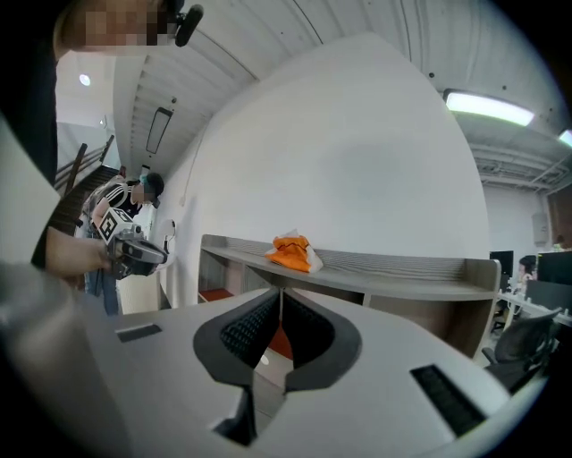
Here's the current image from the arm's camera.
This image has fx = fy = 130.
From the camera's viewpoint, is the pack at (292, 250) closer in than the spot at (176, 161)?
yes

Need to know if the spot at (239, 168) is further from the camera than the spot at (223, 131).
no

how far is the pack at (292, 250) from the spot at (198, 145) in real life
Report lengths in metres.
1.907

Report the depth value at the spot at (208, 127). Report lengths in metres.
1.387

If you measured straight from the spot at (176, 161) to the spot at (226, 290) with a ruler, what would you get in metres?
3.332

